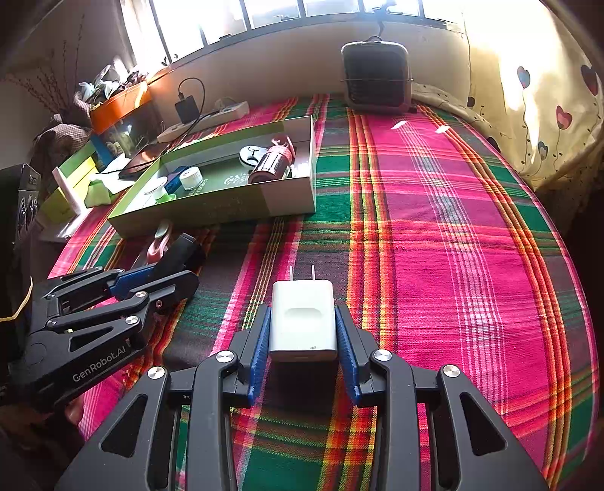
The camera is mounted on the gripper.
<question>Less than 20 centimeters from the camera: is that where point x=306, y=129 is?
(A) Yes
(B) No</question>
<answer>(B)</answer>
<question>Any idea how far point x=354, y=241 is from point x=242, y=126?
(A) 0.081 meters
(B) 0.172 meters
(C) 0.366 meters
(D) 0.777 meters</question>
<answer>(C)</answer>
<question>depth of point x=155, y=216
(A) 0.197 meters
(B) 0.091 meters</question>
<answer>(A)</answer>
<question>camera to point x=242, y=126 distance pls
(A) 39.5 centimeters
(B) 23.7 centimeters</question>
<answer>(A)</answer>
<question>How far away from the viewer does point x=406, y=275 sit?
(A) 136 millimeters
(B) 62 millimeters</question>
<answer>(A)</answer>
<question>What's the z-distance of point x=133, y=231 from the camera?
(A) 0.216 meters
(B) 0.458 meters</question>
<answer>(A)</answer>
